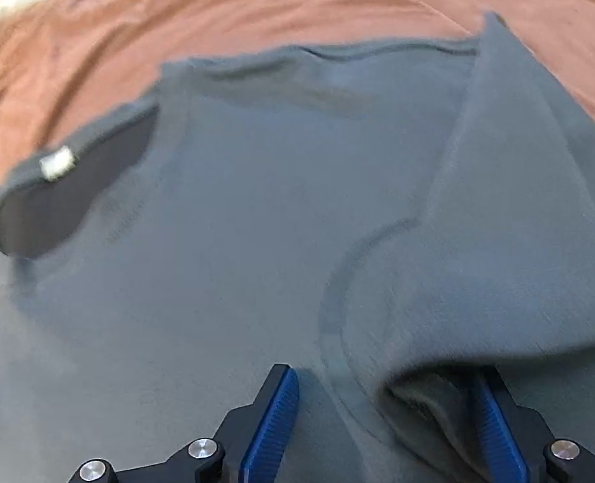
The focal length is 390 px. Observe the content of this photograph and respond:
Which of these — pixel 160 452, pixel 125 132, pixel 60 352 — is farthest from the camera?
pixel 125 132

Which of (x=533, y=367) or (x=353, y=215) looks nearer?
(x=533, y=367)

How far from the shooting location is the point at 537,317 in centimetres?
8.8

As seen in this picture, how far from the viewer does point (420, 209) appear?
140mm

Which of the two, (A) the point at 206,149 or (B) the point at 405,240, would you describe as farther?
(A) the point at 206,149

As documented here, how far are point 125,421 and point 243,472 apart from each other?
7.3 cm

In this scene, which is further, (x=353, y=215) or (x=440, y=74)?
(x=440, y=74)

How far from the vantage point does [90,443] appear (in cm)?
11.6

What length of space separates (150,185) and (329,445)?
0.139 metres

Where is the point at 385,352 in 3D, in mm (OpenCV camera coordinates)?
(24, 32, 105)

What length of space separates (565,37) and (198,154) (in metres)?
0.249

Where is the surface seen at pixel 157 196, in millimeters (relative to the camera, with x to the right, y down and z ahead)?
(-66, -21, 172)

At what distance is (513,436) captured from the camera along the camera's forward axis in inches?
2.62

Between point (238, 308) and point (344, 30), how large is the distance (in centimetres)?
19.4

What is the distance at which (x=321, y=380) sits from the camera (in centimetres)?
11.5

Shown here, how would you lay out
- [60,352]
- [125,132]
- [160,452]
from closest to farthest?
[160,452], [60,352], [125,132]

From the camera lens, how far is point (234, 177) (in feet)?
0.549

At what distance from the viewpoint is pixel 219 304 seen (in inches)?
5.39

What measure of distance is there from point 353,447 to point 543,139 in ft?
0.414

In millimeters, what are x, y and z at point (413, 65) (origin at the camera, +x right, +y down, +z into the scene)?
(58, -95, 186)

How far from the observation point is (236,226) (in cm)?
15.3

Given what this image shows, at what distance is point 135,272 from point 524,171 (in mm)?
153

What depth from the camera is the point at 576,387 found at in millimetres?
91
